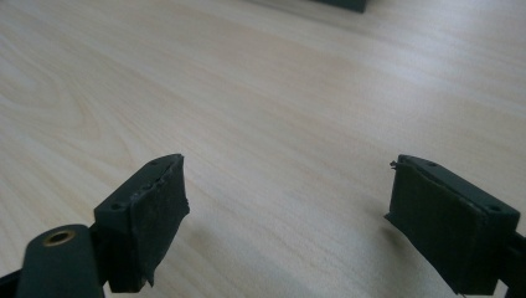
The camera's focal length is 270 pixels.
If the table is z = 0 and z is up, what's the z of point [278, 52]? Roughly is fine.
0.00 meters.
